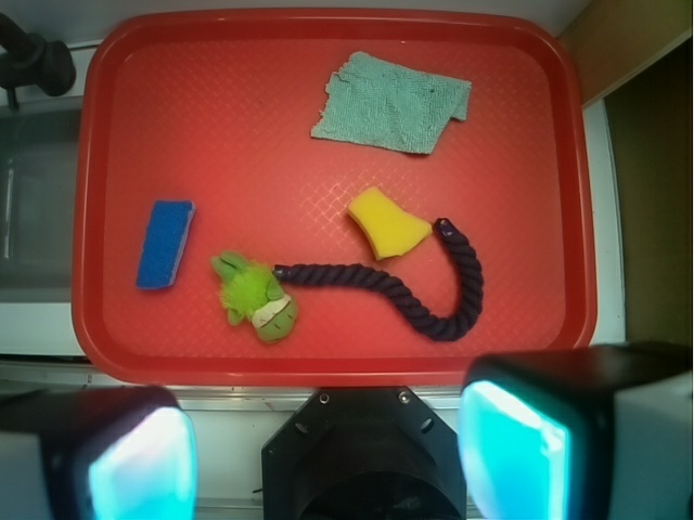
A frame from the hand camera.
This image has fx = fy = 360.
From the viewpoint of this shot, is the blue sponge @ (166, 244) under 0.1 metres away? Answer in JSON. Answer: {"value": false}
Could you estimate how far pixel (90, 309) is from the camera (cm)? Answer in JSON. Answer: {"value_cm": 27}
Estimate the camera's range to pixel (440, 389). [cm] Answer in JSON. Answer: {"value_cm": 27}
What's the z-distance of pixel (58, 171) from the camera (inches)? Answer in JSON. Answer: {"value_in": 11}
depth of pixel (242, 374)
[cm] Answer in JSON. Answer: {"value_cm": 26}
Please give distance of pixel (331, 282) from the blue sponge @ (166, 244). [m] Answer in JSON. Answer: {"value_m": 0.13}
